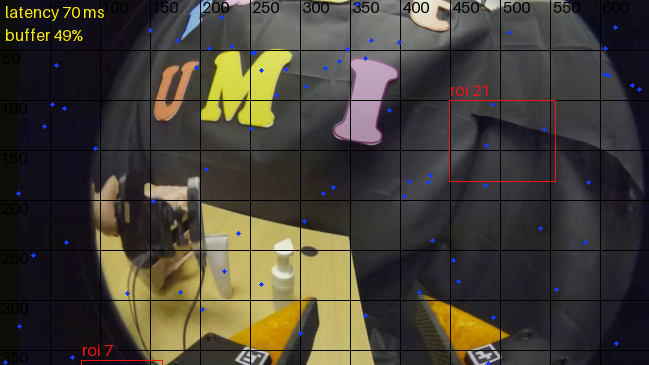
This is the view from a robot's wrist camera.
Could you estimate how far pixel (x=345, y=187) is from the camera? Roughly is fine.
approximately 817 millimetres
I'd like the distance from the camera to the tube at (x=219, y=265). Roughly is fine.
approximately 401 millimetres
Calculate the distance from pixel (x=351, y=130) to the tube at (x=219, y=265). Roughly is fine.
approximately 588 millimetres
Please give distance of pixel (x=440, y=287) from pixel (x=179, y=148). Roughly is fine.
approximately 1196 millimetres
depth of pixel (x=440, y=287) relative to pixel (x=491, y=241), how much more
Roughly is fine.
approximately 135 millimetres
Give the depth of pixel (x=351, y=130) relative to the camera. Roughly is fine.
approximately 760 millimetres
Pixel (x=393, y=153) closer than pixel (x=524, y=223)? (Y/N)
N
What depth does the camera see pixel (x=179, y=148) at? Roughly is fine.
approximately 801 millimetres
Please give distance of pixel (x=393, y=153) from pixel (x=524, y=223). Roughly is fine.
approximately 506 millimetres
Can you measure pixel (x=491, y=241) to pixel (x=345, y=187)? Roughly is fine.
approximately 544 millimetres
